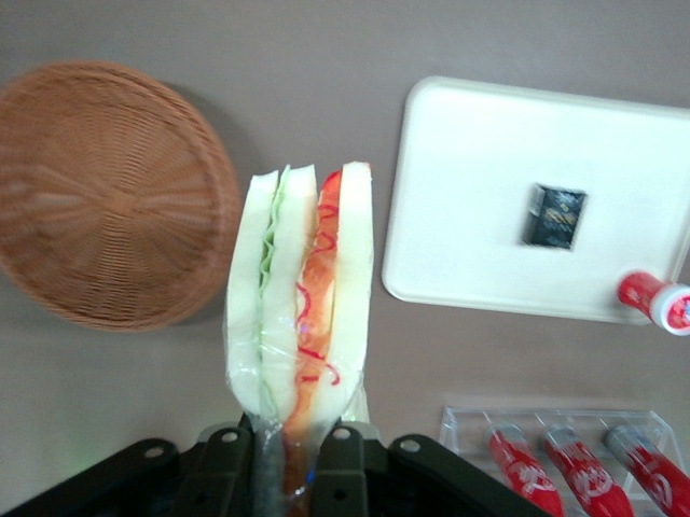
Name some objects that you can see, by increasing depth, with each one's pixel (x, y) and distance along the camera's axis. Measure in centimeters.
small black box: [554, 213], 49.1 cm
brown wicker basket: [121, 208], 49.2 cm
white tray: [472, 155], 49.3 cm
red coca-cola bottle: [594, 489], 51.1 cm
red coca-cola bottle: [662, 480], 51.6 cm
red coca-cola bottle: [507, 444], 56.3 cm
clear plastic bin: [463, 432], 60.1 cm

